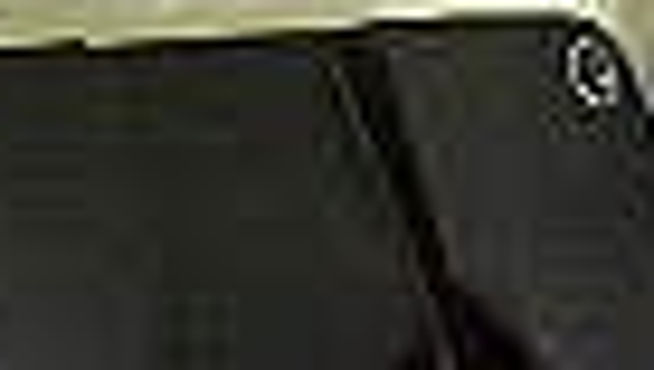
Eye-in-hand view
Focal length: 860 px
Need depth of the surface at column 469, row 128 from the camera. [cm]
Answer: I'd estimate 60.9 cm.
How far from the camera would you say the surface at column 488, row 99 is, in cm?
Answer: I'd estimate 62.5 cm.
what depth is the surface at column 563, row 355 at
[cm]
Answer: About 59.7 cm.
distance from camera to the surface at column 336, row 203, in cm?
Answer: Around 58.0 cm.
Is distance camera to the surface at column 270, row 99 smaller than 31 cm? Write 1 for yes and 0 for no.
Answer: 0
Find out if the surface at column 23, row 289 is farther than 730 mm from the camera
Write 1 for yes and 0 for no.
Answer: 0
